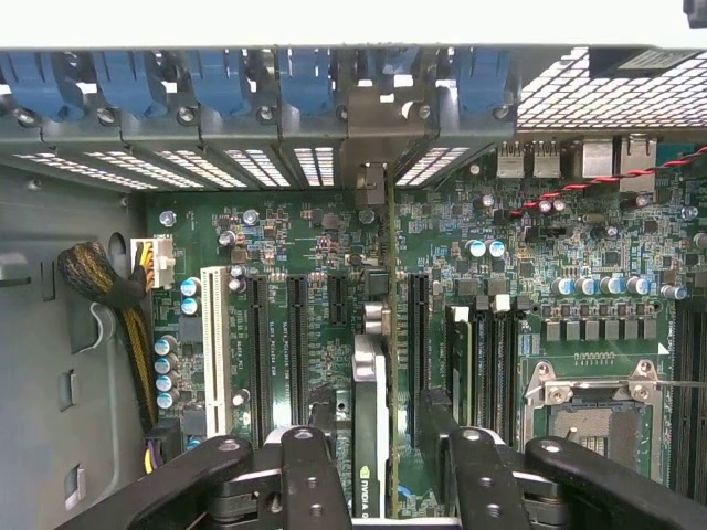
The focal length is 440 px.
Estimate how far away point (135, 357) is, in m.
0.209
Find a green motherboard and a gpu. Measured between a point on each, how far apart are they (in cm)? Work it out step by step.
Green motherboard: pixel (519, 298), depth ≈ 21.0 cm
Gpu: pixel (371, 425), depth ≈ 15.2 cm
Difference in the image plane ≈ 8.5 cm
Depth difference = 21.0 − 15.2 = 5.8 cm
Distance = √(difference in the image plane² + depth difference²) = √(8.5² + 5.8²) = 10.3 cm
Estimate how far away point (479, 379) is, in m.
0.227
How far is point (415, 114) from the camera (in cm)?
11.3
